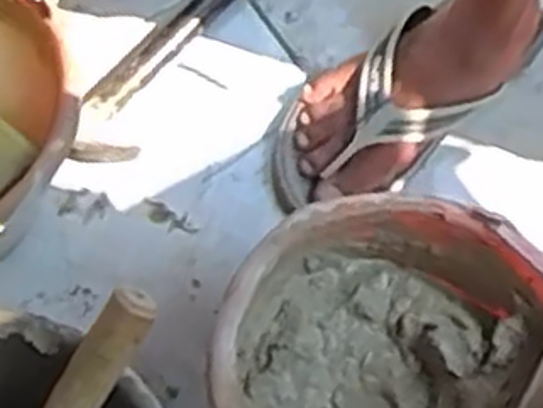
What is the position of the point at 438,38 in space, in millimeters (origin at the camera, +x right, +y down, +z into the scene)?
(134, -133, 905)

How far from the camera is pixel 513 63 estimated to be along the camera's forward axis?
918 millimetres

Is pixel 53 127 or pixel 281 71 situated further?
pixel 281 71

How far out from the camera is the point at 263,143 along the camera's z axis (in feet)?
3.024

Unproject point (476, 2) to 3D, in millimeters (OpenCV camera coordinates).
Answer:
(155, -153, 862)

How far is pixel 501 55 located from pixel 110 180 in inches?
12.97

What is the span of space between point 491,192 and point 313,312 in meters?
0.260

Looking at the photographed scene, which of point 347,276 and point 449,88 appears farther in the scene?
point 449,88

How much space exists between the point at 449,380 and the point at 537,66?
0.338 metres

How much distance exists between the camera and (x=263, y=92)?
37.20 inches

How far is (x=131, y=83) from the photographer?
0.919 m

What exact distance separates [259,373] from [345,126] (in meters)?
0.251

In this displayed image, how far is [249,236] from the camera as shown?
2.974 feet

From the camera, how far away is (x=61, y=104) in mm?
754

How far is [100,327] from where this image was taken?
660 mm

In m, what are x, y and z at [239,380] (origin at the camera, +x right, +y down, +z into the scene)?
(-0.021, 0.114, 0.701)

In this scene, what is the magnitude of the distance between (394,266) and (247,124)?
0.215 meters

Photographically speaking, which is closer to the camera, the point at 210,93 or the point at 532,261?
the point at 532,261

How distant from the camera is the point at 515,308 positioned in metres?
0.772

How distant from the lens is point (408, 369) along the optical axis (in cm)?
75.3

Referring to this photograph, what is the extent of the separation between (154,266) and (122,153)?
0.105 m
